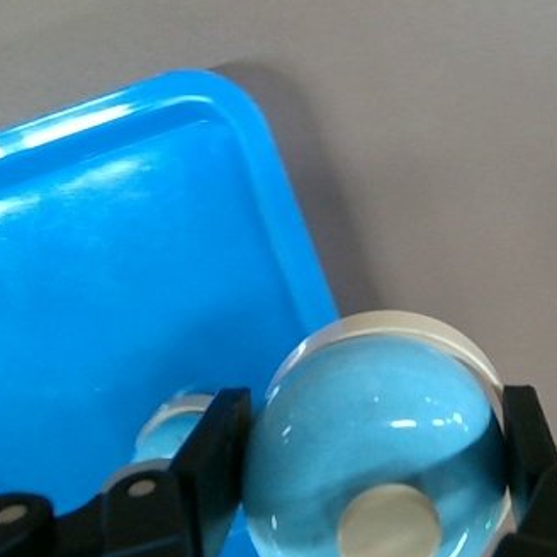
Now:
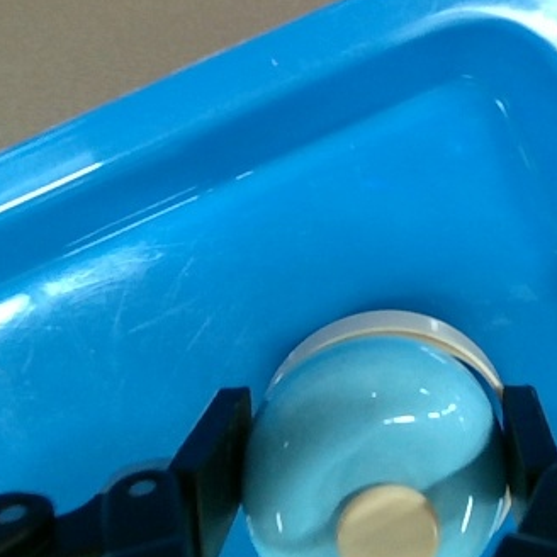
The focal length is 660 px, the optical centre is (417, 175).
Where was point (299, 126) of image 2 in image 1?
[117, 138]
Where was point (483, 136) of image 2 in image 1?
[221, 149]
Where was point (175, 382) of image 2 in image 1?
[57, 259]
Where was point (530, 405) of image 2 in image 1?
on the gripper
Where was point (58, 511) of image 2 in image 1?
on the gripper
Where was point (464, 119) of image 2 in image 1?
[211, 139]
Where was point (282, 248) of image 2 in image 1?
[114, 196]
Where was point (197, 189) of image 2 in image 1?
[69, 162]
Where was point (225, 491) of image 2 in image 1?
on the gripper
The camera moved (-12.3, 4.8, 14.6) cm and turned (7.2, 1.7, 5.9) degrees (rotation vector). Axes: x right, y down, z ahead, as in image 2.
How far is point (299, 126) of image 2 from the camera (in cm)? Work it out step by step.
In image 1: (117, 138)
Lens distortion: small
Without the rotation = (117, 138) rotated by (-7.2, -1.7, -5.9) degrees = (94, 254)
Disparity in x = 94 - 299 = -205 px
Pixels from centre = 94 - 417 = -323 px
Depth = (focal length · move right - pixels from centre · move ahead) / disparity = (660 · (-12.3) - (-323) · 14.6) / (-205) = (-8118 - (-4715.8)) / (-205) = -3402.2 / (-205) = 16.6 cm
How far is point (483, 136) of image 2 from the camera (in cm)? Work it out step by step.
In image 1: (221, 149)
Lens distortion: small
Without the rotation = (221, 149) rotated by (-7.2, -1.7, -5.9) degrees = (201, 254)
Disparity in x = 201 - 483 = -282 px
Pixels from centre = 201 - 417 = -216 px
Depth = (focal length · move right - pixels from centre · move ahead) / disparity = (660 · (-12.3) - (-216) · 14.6) / (-282) = (-8118 - (-3153.6)) / (-282) = -4964.4 / (-282) = 17.6 cm
